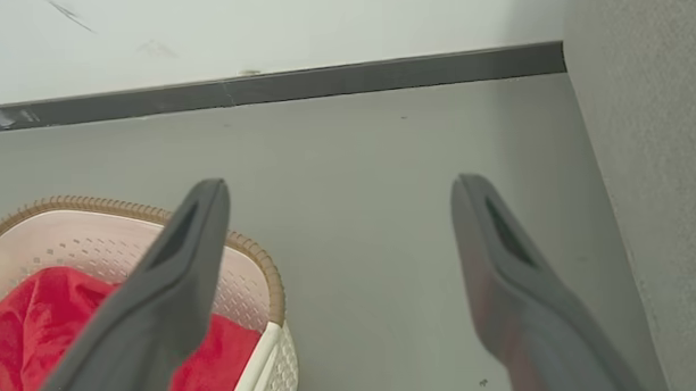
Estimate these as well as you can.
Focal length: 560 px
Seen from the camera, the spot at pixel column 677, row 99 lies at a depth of 29.4 cm.
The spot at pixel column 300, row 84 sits 69.3 cm from the camera.
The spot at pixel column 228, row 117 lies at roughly 71.9 cm from the camera.
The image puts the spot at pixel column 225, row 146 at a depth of 68.9 cm.
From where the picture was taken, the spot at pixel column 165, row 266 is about 8.5 cm away.
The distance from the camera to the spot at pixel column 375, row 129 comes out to 66.3 cm.
